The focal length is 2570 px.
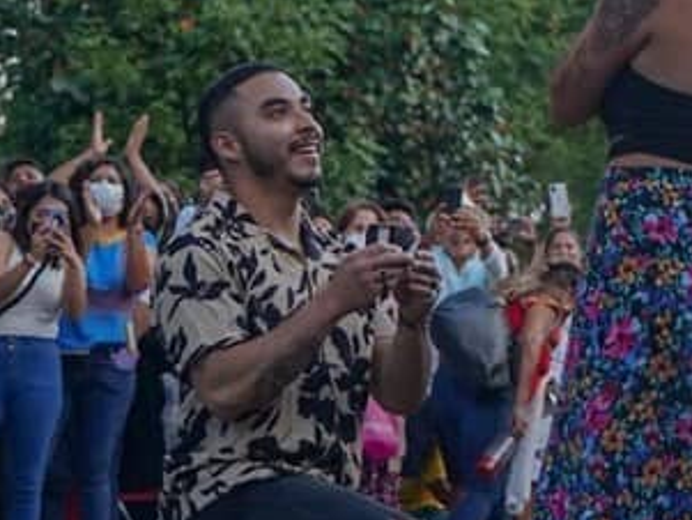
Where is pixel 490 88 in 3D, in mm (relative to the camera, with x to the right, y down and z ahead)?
(1326, -1568, 23488)

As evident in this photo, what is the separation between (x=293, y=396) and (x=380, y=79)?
54.7 feet

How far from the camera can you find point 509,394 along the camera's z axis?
44.5 feet

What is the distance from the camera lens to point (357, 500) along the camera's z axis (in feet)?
18.0

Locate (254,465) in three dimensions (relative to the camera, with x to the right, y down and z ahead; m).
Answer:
(-0.20, 0.44, 5.56)

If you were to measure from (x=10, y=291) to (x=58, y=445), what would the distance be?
117 centimetres

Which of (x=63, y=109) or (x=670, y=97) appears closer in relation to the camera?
(x=670, y=97)

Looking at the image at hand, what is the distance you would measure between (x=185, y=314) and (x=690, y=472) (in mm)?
1138

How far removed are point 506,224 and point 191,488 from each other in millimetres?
13865

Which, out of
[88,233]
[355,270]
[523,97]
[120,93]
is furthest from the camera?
[523,97]

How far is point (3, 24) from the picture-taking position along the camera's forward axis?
2209 cm

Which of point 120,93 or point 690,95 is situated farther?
point 120,93

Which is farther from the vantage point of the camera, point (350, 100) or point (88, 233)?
point (350, 100)

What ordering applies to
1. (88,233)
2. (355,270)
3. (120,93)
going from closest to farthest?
(355,270)
(88,233)
(120,93)

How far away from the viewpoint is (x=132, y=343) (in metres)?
12.8

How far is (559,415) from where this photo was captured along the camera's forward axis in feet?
18.3

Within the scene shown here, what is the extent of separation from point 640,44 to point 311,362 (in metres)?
0.99

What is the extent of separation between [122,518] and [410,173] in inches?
368

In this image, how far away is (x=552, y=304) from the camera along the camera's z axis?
47.3ft

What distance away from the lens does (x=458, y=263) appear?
14300 millimetres

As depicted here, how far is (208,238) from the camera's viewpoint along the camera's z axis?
18.7 feet

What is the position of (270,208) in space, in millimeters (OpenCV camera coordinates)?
(-172, -117, 5833)

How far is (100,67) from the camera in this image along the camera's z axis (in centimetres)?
2054
